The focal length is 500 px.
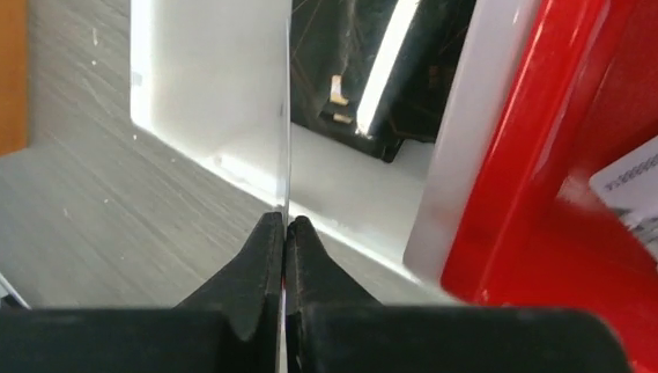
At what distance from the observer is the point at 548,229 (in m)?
0.182

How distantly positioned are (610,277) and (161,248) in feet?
0.855

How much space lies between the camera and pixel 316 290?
8.8 cm

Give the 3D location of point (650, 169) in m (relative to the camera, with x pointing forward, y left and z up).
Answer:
(0.154, -0.095, 0.005)

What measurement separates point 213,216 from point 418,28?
16.7cm

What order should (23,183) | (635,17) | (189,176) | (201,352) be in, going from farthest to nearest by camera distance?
(23,183), (189,176), (635,17), (201,352)

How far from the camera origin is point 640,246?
0.551 feet

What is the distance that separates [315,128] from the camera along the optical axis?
0.214 metres

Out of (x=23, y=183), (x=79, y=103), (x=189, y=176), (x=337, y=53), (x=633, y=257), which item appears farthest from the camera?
(x=23, y=183)

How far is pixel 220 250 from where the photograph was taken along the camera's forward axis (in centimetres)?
29.6

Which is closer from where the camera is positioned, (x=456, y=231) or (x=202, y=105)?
(x=456, y=231)

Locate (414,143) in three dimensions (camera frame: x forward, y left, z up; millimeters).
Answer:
(198, -33, 17)

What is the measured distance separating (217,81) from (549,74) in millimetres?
120

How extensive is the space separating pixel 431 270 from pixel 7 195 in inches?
18.22

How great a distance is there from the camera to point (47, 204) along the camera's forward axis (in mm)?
408

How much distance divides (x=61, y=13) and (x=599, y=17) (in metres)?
0.321

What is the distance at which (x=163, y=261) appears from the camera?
13.18 inches

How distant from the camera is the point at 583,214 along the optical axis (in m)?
0.174

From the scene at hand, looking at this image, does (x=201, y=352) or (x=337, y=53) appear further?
(x=337, y=53)

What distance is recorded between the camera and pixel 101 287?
401 millimetres

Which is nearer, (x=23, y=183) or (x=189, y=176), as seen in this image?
(x=189, y=176)

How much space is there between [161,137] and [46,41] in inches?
8.69

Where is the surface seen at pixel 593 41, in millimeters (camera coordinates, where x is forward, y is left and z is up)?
(98, -51, 28)
